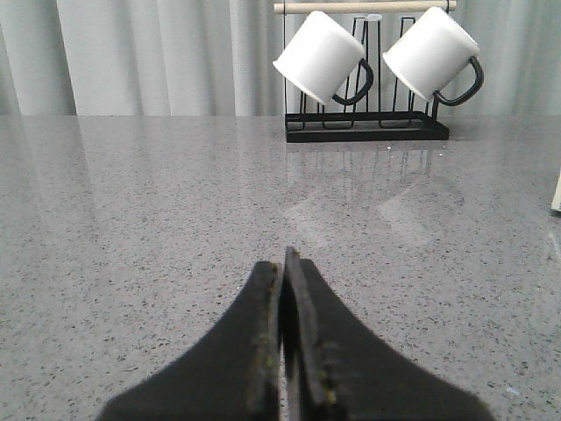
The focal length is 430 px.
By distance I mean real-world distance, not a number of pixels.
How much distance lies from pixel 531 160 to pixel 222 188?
36.2 centimetres

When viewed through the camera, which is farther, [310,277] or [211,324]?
[211,324]

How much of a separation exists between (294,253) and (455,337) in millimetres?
153

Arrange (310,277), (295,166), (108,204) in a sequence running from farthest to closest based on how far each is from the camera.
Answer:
(295,166) > (108,204) > (310,277)

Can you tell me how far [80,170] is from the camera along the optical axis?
0.507m

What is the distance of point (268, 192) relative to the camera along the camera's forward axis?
432mm

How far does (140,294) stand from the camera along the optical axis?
0.275m

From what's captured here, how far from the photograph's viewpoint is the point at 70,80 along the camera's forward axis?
30.79 inches

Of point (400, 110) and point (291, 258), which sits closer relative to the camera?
point (291, 258)

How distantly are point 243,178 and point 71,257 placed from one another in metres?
0.199

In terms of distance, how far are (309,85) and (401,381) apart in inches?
19.63

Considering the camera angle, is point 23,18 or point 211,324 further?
point 23,18

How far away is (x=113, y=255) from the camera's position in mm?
322

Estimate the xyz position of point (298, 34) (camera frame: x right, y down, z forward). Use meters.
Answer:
(0.022, -0.197, 0.545)

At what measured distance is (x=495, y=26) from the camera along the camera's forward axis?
2.365 ft

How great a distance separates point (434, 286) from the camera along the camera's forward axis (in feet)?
0.909

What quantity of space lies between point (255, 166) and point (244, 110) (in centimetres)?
28.7

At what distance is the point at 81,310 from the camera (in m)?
0.262

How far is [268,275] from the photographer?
109 mm

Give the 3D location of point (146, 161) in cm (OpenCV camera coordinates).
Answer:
(-16.7, -3.6, 53.5)

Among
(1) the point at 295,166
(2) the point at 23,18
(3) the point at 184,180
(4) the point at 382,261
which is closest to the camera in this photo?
(4) the point at 382,261

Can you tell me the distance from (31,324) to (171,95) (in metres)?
0.578

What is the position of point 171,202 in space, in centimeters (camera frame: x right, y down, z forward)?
(-10.6, 1.1, 41.3)
